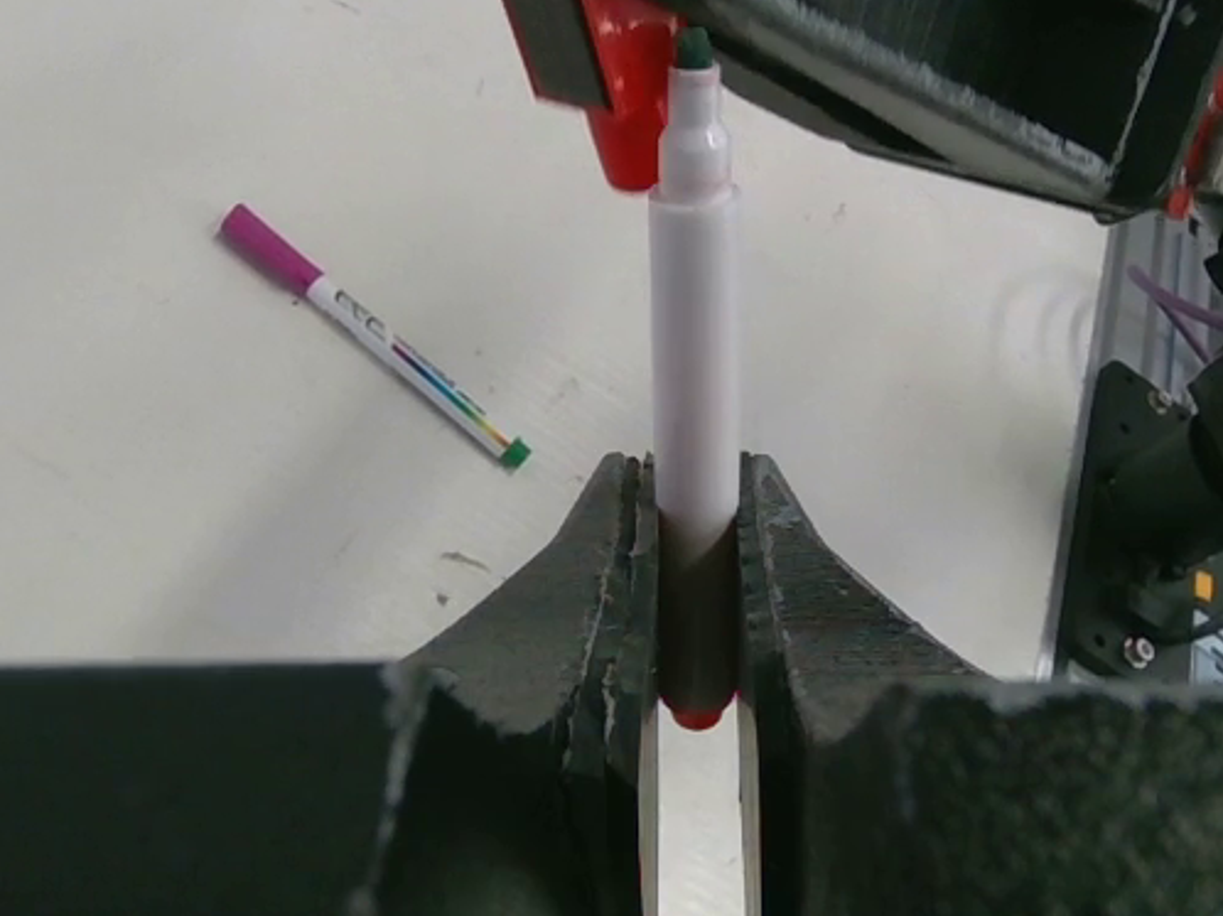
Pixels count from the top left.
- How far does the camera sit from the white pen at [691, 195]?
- The camera is 9.9 centimeters from the white pen at [691, 195].
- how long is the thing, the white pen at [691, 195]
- 7.5 centimeters, roughly.
